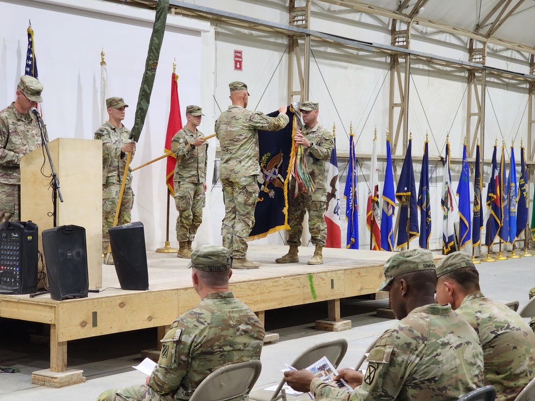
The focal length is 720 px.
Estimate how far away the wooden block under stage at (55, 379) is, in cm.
453.1
